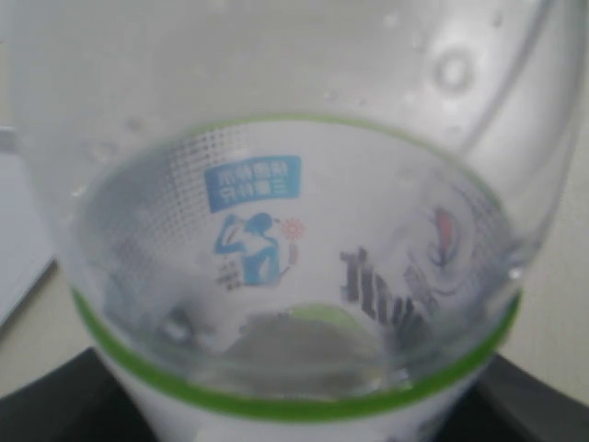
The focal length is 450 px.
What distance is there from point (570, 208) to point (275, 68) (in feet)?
0.786

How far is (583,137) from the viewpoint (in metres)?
0.290

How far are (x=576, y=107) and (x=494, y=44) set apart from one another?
0.085 meters

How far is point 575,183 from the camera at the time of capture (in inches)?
10.42

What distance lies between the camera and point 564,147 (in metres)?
0.296

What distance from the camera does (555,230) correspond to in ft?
0.805

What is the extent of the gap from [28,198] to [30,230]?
0.033 metres

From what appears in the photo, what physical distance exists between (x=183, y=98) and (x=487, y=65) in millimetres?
242

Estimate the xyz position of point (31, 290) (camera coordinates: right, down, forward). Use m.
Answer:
(-0.146, 0.050, 0.256)

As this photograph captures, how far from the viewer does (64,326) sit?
0.780 ft

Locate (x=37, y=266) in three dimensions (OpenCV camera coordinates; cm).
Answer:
(-14.9, 3.9, 26.7)

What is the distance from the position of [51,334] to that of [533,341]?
9.20 inches

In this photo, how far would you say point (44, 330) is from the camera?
0.238 m

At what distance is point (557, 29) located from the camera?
0.376 m

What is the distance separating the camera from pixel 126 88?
0.380 metres

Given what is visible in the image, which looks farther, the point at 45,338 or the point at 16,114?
the point at 16,114

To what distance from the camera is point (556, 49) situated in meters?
0.360

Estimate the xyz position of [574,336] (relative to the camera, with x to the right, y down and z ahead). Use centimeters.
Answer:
(12.7, 6.1, 20.5)

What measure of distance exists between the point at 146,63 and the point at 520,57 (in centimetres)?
30.6

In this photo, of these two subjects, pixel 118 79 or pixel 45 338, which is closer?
pixel 45 338
